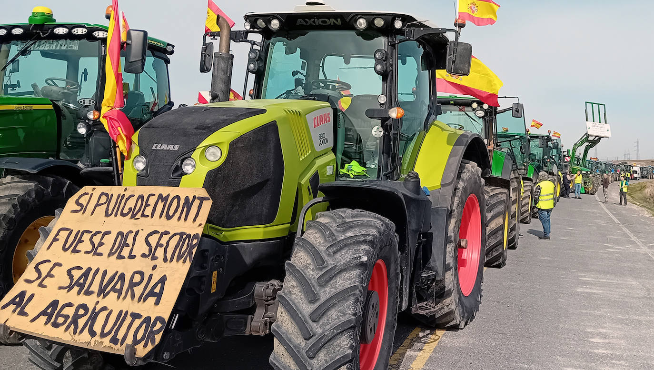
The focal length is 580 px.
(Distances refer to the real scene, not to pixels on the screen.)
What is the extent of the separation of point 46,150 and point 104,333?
421cm

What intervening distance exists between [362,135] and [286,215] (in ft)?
3.95

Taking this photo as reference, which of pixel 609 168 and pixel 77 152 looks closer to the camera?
pixel 77 152

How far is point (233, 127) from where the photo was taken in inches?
135

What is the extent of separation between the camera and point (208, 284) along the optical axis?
316cm

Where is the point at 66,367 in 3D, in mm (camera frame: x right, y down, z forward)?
(-1615, 1130, 3588)

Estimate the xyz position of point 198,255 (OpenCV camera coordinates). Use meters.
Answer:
(-0.69, 0.38, 3.12)

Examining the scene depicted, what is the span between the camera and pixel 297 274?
310 cm

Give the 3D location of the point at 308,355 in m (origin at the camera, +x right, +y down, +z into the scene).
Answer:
(-0.10, 0.86, 2.93)

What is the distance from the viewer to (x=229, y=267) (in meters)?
3.34

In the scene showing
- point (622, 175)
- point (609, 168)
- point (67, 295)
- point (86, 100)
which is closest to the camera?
point (67, 295)

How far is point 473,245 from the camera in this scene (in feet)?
20.3

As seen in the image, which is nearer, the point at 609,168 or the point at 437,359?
the point at 437,359

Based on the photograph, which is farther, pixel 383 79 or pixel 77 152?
pixel 77 152

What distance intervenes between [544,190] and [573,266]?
4.55 m

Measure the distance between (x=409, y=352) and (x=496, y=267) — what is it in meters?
4.67

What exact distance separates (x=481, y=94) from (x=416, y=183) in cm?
826

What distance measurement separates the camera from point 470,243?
6.16 m

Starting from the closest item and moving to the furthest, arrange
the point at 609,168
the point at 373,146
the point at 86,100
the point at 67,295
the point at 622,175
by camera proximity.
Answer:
the point at 67,295
the point at 373,146
the point at 86,100
the point at 622,175
the point at 609,168

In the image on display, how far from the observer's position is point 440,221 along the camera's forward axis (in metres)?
4.90

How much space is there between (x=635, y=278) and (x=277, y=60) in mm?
7051

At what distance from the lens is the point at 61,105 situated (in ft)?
21.6

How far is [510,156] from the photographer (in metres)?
12.1
